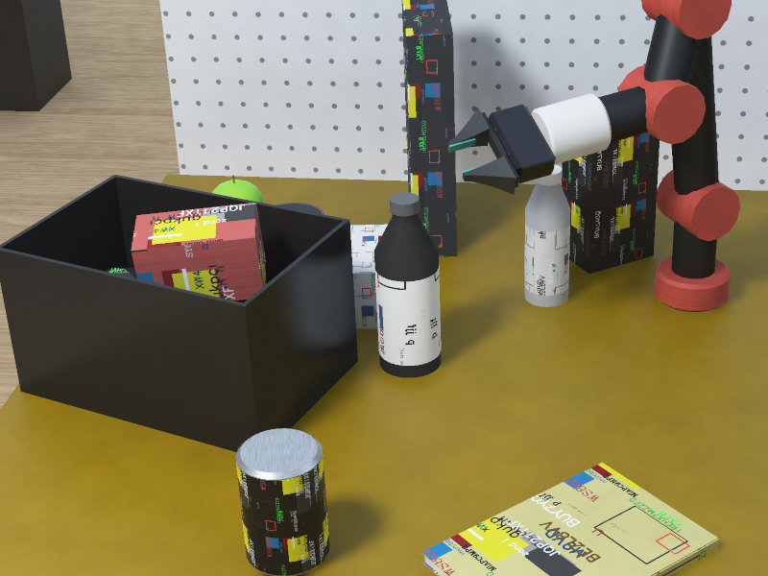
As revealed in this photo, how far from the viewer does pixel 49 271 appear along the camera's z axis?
142.6 centimetres

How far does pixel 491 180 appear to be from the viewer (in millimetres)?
1431

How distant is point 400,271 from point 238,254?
167mm

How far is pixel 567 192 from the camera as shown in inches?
67.30

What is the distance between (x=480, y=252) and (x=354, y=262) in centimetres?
22.8

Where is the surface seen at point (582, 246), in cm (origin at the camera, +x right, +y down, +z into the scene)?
(23.6, -5.0, 171.0)

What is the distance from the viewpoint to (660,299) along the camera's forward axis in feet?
5.372

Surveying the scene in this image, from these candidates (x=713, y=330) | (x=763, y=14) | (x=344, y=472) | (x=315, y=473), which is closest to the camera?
(x=315, y=473)

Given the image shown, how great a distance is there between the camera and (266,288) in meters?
1.352

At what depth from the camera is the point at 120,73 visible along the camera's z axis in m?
4.764

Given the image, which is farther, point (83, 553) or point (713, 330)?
point (713, 330)

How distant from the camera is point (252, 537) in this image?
4.047 ft

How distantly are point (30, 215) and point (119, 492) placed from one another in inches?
100.98

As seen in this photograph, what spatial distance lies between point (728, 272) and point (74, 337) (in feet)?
2.389

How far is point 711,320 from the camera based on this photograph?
160.5 centimetres

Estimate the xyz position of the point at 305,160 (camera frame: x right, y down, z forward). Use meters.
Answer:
(-0.113, -0.184, 2.083)

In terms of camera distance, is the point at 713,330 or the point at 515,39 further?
the point at 515,39
